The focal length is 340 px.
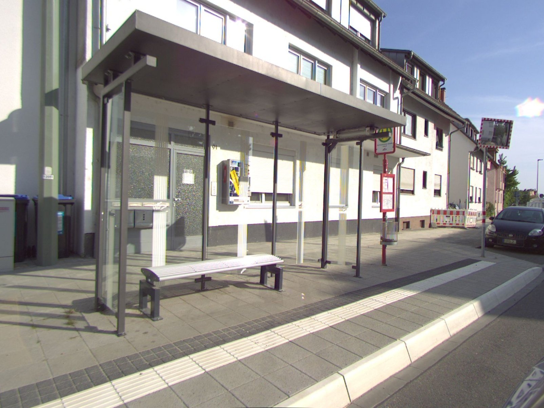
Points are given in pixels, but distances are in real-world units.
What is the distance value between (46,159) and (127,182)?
3.08 m

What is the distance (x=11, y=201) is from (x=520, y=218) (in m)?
15.1

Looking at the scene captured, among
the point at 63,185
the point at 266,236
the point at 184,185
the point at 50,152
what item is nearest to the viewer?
the point at 50,152

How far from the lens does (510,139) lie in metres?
8.66

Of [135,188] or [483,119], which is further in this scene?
[483,119]

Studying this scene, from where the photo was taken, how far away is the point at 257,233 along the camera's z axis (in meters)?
8.94

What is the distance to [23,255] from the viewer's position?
5523 millimetres

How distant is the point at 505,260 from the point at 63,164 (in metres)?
9.80

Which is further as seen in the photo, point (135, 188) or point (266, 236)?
point (266, 236)

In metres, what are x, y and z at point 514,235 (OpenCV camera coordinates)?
(7.64, 0.95, 10.64)

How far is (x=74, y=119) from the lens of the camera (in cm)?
662

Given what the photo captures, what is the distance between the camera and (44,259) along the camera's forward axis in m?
5.30

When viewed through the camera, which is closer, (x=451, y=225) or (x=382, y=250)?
(x=382, y=250)

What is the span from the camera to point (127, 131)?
311cm

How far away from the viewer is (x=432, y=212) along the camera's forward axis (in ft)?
62.9

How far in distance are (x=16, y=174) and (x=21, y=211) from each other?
103 centimetres

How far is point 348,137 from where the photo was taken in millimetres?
5854

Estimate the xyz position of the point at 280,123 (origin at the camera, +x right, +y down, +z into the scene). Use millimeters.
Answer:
(136, -1264, 5508)

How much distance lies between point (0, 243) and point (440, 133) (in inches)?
873

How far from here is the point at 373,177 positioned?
523 inches

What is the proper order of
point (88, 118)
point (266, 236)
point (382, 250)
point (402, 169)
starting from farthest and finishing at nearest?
point (402, 169)
point (266, 236)
point (382, 250)
point (88, 118)

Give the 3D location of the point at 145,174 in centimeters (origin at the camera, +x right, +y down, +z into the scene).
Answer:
(-253, -56, 676)

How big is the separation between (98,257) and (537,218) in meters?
12.8
